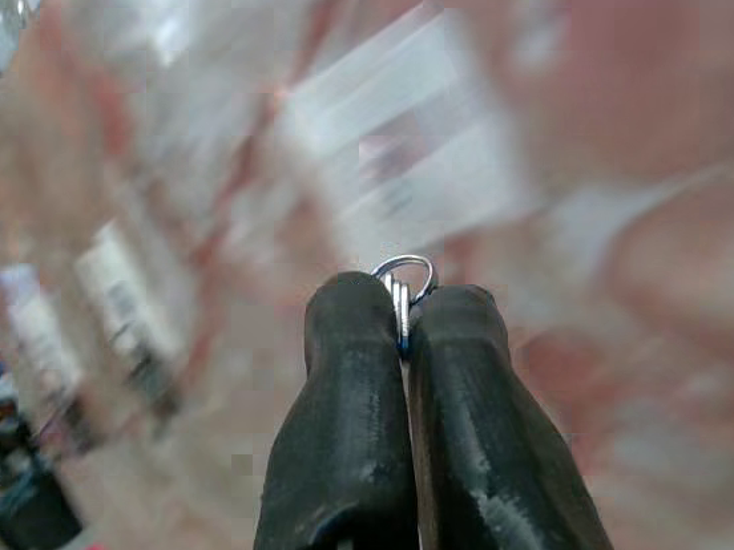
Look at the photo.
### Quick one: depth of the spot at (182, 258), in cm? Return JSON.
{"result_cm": 38.1}

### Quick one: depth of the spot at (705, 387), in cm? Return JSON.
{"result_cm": 20.3}

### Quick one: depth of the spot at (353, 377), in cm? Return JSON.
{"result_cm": 6.8}

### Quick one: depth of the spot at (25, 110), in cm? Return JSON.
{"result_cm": 44.9}

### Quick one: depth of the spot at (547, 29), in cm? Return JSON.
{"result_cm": 19.3}

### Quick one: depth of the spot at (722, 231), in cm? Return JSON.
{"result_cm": 18.3}

